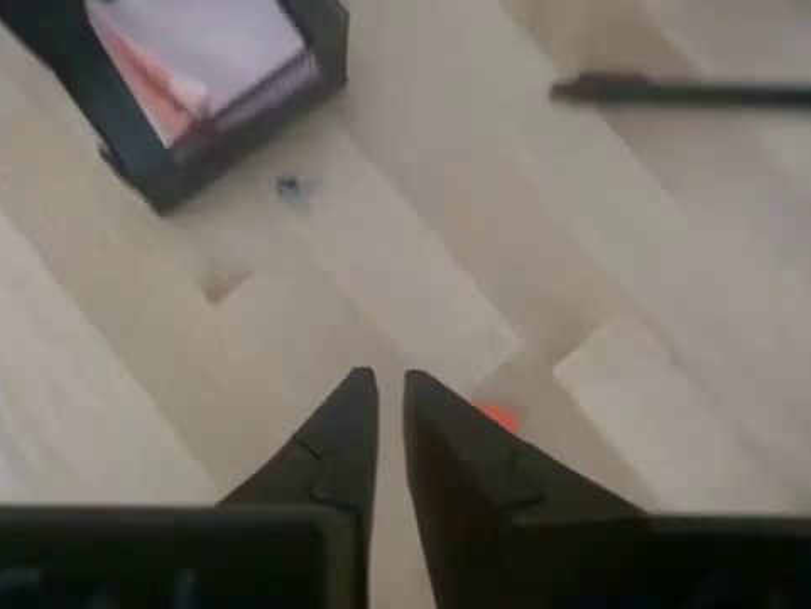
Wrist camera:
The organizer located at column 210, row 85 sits 227 mm from the camera.
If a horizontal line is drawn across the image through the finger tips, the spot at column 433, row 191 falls above it.
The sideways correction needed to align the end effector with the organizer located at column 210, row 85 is 62 mm left.
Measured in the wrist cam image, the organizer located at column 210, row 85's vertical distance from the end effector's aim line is 61 mm up.
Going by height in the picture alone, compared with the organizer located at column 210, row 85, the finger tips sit lower.
